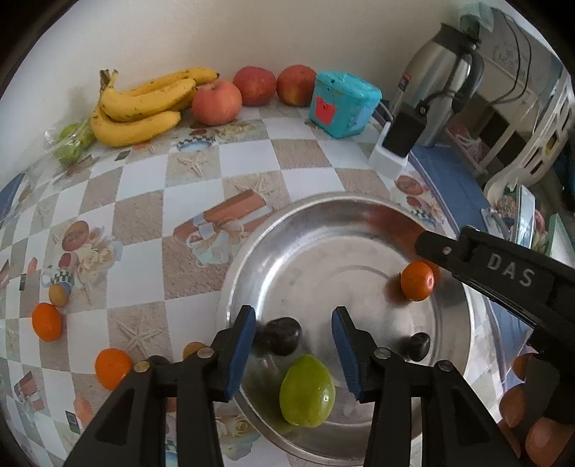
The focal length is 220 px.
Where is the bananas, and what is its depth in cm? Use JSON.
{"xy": [144, 104], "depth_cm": 19.9}
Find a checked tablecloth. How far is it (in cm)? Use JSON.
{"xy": [187, 201], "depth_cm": 20.5}
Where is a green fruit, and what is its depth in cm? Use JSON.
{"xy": [307, 391], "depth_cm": 12.0}
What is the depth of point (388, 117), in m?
0.34
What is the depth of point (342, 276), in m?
0.20
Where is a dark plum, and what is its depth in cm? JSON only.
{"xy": [282, 336], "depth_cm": 14.7}
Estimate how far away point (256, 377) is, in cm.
13.6
